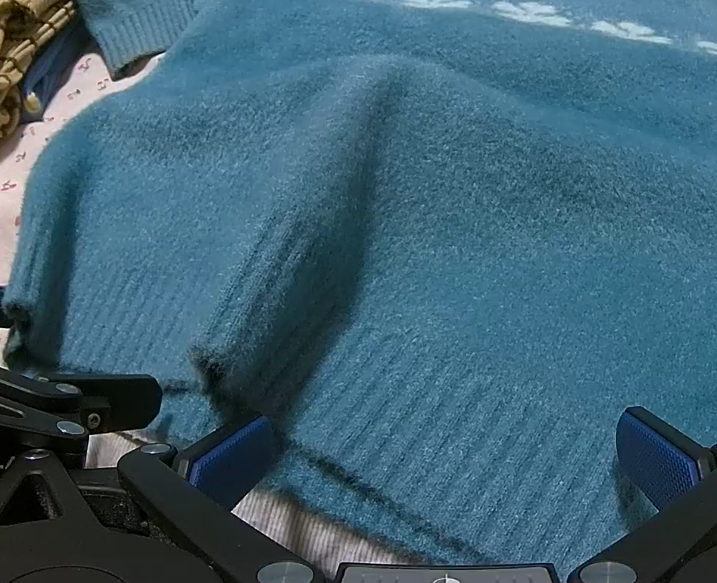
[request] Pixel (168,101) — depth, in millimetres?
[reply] 284 mm
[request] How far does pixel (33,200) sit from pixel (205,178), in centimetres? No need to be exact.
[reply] 10 cm
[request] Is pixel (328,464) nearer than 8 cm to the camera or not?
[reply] no
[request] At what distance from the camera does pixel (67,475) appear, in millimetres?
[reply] 77 mm
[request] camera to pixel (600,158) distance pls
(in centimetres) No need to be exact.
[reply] 19 cm
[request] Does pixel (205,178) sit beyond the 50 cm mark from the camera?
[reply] no
